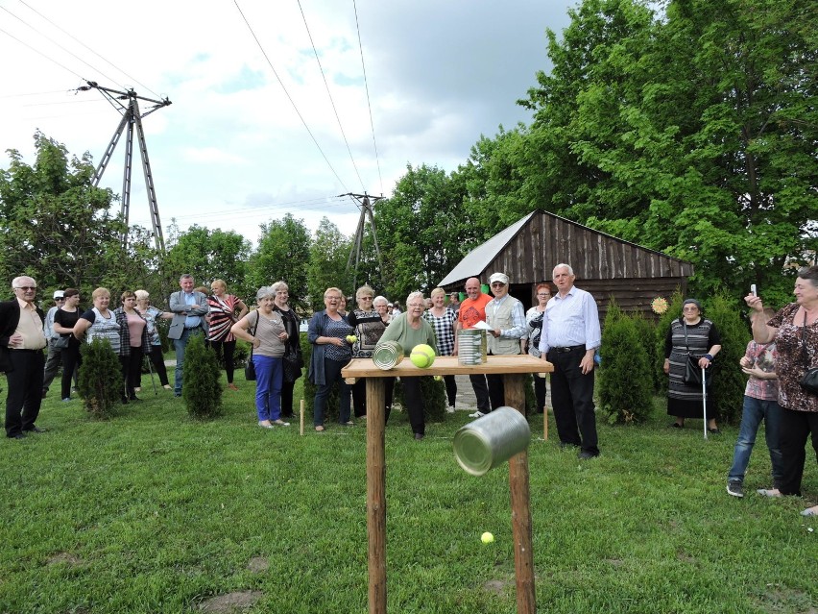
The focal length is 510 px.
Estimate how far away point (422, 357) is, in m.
2.44
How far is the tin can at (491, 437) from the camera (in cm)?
181.2
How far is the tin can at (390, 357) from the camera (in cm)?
245.7
